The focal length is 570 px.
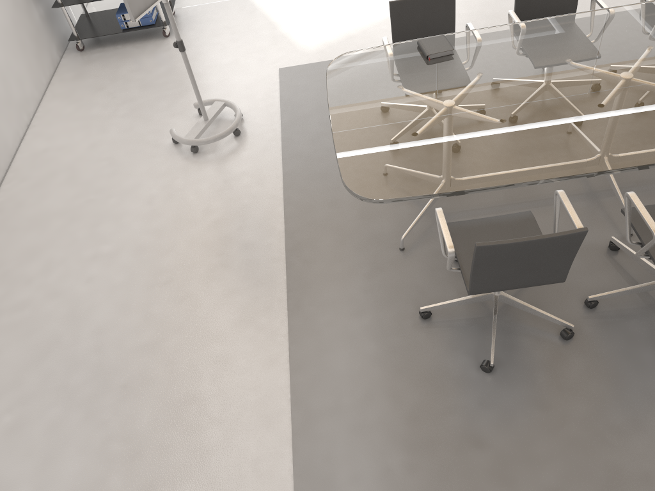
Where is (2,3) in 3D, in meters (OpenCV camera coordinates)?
(-2.61, -1.94, 4.55)

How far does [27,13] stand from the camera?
16.2 ft

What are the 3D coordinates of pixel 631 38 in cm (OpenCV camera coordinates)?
(165, -113, 308)

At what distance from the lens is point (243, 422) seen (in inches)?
104

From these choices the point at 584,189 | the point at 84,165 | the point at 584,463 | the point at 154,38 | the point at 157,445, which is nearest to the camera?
the point at 584,463

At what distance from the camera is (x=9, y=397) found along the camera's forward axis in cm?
291

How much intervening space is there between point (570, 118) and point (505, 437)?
150 centimetres

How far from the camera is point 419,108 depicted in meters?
2.90

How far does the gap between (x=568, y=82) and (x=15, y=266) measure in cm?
340

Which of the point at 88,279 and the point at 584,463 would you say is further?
the point at 88,279

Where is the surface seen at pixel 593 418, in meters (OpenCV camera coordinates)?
(1.15, 0.75, 2.44)

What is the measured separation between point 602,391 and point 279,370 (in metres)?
1.49

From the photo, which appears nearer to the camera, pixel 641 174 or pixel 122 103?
pixel 641 174

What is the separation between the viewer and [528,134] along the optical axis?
2654 mm

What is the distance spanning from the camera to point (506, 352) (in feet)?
8.89

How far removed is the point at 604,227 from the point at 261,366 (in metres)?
2.02

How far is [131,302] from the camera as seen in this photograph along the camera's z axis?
3.24m

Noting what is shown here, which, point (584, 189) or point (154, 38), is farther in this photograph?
point (154, 38)

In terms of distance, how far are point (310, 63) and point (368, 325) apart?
2689 mm

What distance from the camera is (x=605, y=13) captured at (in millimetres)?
3295

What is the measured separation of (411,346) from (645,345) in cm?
108

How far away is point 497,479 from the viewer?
2.33m

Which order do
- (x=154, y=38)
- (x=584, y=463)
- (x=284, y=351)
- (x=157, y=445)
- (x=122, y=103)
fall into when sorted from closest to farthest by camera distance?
(x=584, y=463) → (x=157, y=445) → (x=284, y=351) → (x=122, y=103) → (x=154, y=38)
